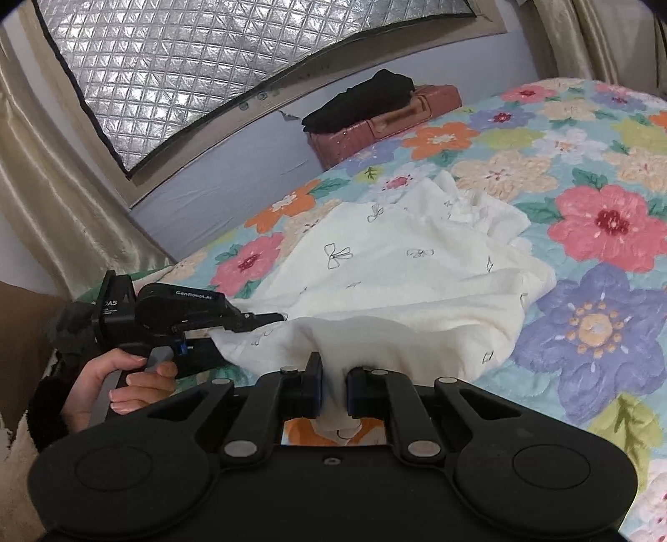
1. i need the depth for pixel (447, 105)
70.6cm
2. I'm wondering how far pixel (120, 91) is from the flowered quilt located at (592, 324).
125.5cm
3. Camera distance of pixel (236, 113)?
86.6cm
